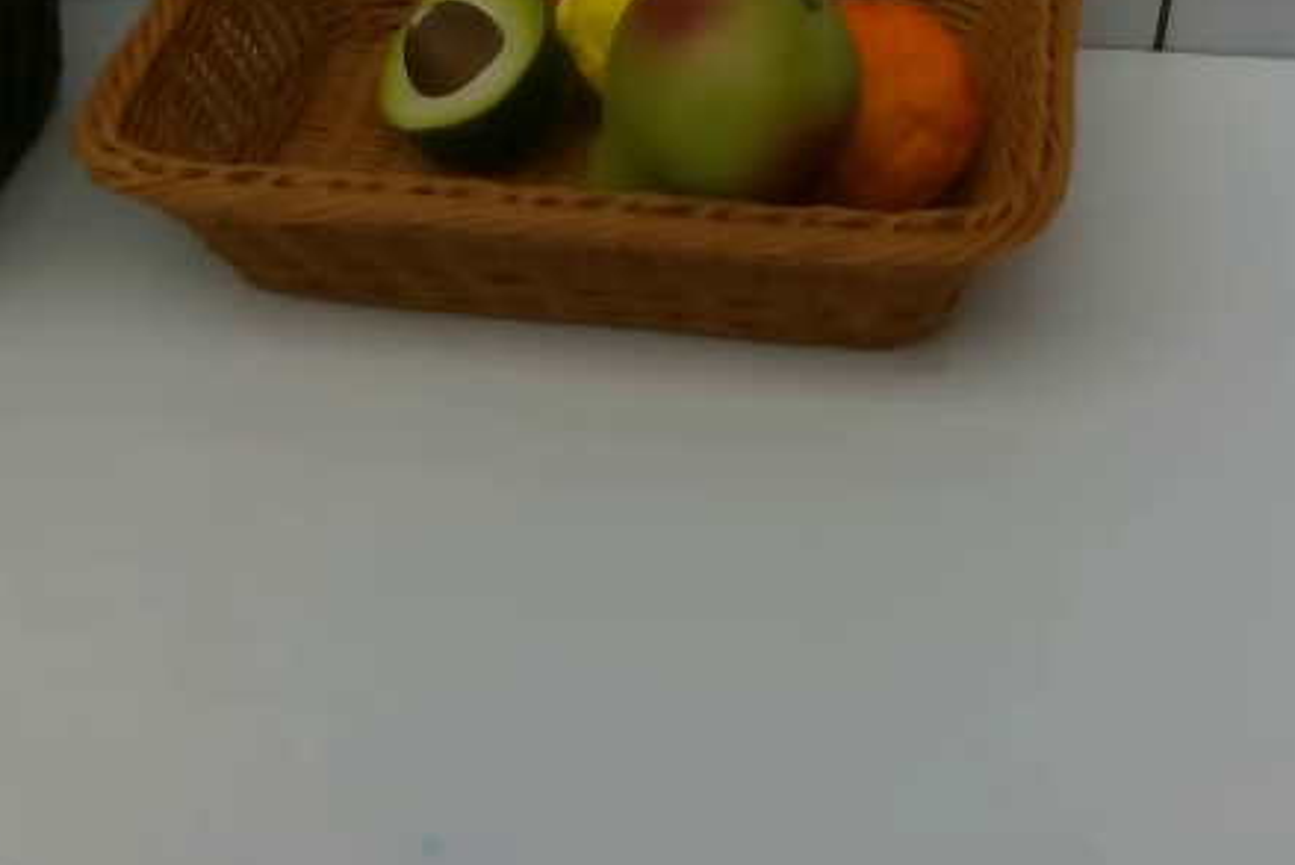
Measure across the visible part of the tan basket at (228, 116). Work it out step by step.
True size: about 30.1 cm
Edge pixels: (104, 76), (1073, 127)
Size in pixels = sqrt((1073 - 104)^2 + (127 - 76)^2) = 970 px
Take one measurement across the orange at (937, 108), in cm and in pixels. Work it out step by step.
True size: about 4.1 cm
Edge pixels: (860, 102), (981, 112)
Size in pixels = sqrt((981 - 860)^2 + (112 - 102)^2) = 121 px
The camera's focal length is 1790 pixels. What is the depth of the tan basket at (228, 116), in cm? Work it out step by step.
Depth = focal length * true size / size in pixels = 1790 * 30.1 / 970 = 55.5 cm
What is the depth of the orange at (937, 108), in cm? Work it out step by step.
Depth = focal length * true size / size in pixels = 1790 * 4.1 / 121 = 60.7 cm
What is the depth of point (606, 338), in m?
0.579
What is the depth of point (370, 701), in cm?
48.1
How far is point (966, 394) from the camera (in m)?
0.560
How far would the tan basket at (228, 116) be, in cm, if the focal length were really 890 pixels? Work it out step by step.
Depth = focal length * true size / size in pixels = 890 * 30.1 / 970 = 27.6 cm
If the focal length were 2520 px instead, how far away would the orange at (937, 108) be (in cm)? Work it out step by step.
Depth = focal length * true size / size in pixels = 2520 * 4.1 / 121 = 85.4 cm
